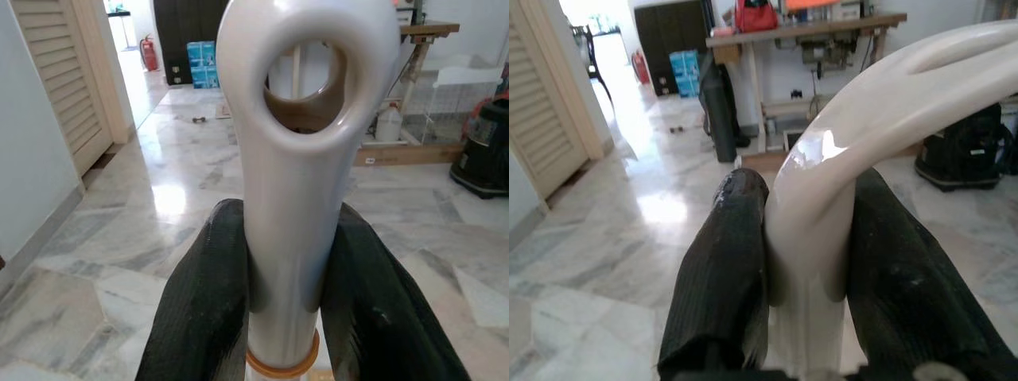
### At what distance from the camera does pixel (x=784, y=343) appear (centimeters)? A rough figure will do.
9 cm

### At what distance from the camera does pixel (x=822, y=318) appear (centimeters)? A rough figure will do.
8 cm

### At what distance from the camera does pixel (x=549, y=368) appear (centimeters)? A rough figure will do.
90 cm

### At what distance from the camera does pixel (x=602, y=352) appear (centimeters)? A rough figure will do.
92 cm

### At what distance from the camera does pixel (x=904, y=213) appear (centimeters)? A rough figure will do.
7 cm

